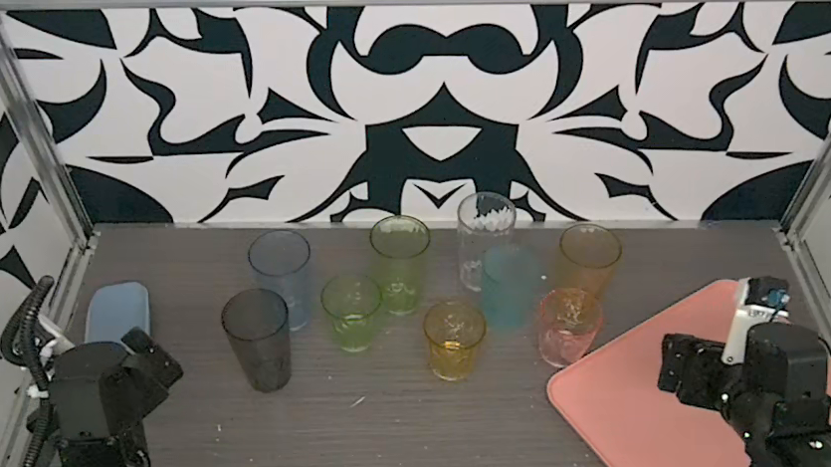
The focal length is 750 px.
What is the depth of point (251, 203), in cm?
125.0
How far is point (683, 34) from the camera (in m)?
1.032
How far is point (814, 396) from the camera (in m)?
0.639
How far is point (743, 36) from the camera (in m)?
1.036
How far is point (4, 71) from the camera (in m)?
1.027
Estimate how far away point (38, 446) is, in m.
0.601
